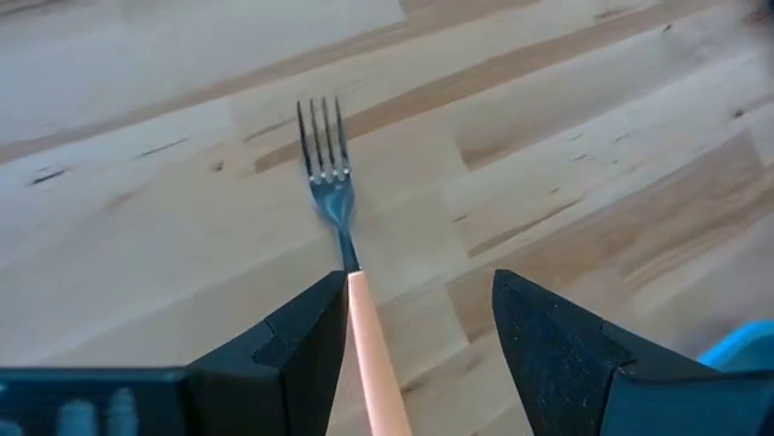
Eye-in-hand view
to point at the fork how must the gripper move in left right and up down
(in mm) A rough figure will do. Just the number. Use signs: + is right and down. [-43, -9]
How far ahead of the fingertips, along the gripper's axis, is the fork in mm? A rough figure will do. Just the number. 114
